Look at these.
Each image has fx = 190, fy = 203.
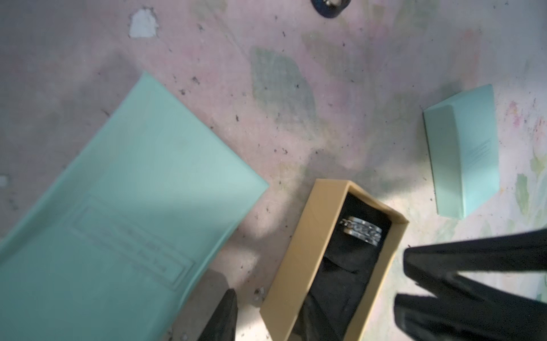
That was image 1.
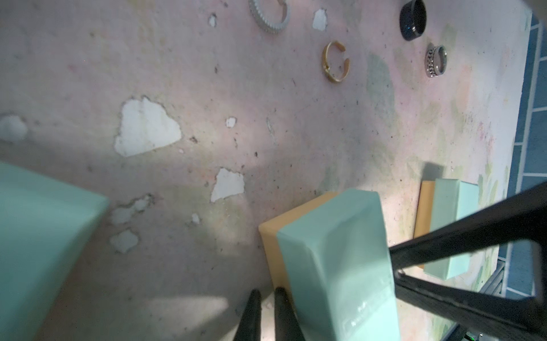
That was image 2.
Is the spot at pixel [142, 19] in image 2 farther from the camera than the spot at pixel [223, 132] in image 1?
no
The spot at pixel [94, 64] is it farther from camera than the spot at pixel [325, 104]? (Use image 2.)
no
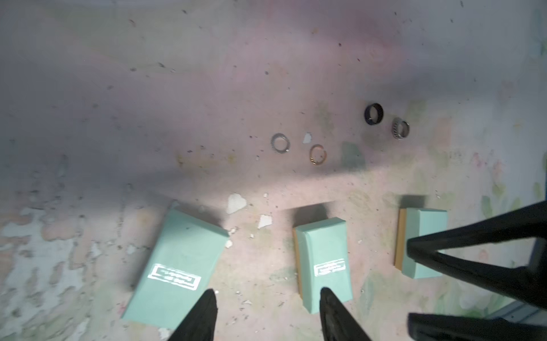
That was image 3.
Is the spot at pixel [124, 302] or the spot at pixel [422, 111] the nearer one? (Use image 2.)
the spot at pixel [124, 302]
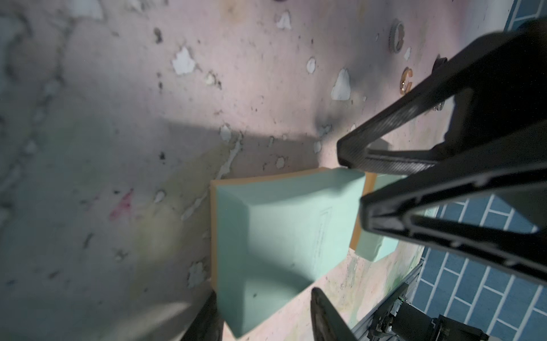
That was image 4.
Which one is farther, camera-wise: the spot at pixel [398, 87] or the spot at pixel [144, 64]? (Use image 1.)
the spot at pixel [398, 87]
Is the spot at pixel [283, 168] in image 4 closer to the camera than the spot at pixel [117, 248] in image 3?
yes
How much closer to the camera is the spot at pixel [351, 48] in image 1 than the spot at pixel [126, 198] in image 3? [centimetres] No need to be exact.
5 cm
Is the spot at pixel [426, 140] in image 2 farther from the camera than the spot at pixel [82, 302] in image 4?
yes
